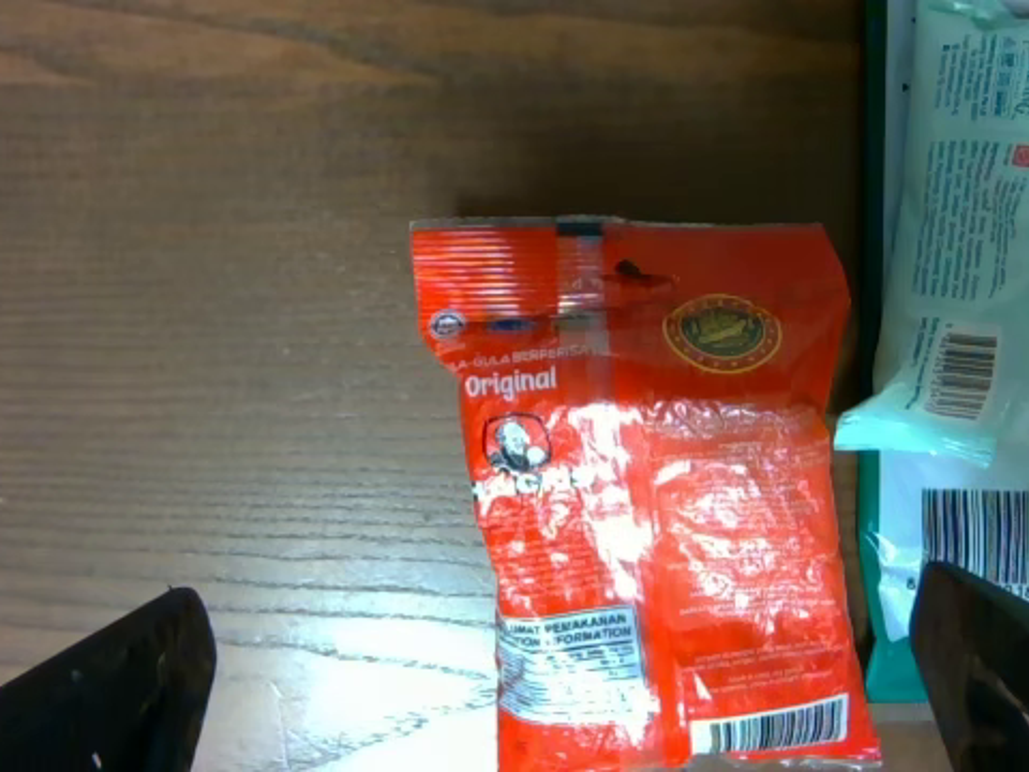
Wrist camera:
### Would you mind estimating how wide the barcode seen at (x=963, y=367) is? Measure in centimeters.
1.5

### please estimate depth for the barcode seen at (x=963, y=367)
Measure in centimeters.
17.8

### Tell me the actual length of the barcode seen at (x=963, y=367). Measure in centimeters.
2.2

